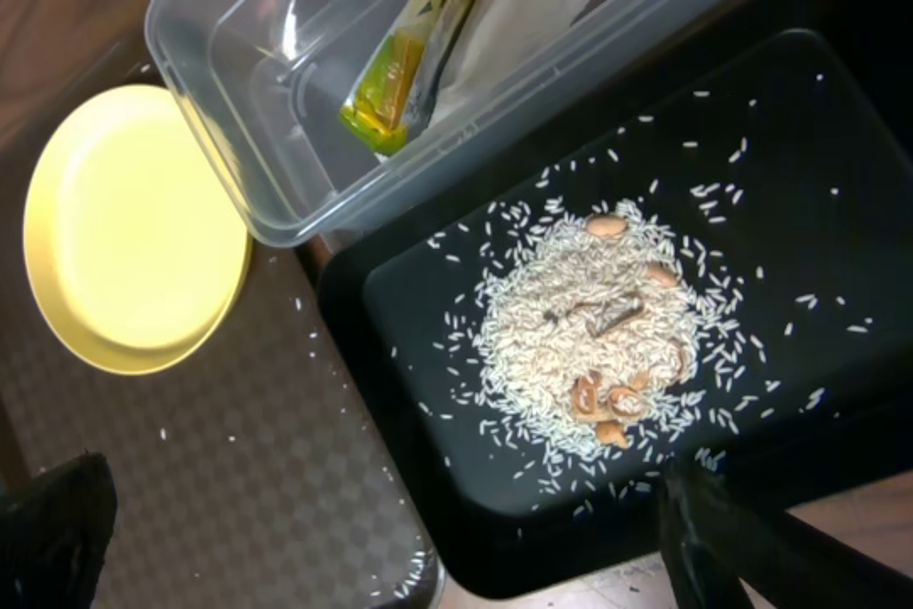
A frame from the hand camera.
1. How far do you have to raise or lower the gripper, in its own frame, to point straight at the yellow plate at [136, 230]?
Shift 3.9 cm down.
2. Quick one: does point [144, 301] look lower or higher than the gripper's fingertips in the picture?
In the picture, point [144, 301] appears higher than the gripper's fingertips.
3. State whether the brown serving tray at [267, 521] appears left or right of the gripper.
Left, that's it.
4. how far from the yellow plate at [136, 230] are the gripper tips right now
Looks like 33.2 cm.
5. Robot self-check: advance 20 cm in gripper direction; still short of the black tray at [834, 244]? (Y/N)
N
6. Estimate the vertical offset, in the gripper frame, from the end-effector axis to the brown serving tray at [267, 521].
It's 19.6 cm down in the gripper's frame.
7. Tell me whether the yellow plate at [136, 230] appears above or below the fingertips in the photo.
In the photo, the yellow plate at [136, 230] is above the fingertips.
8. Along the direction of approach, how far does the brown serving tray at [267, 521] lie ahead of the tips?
Roughly 18.2 cm ahead of the tips.
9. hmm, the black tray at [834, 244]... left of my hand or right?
Hmm, right.
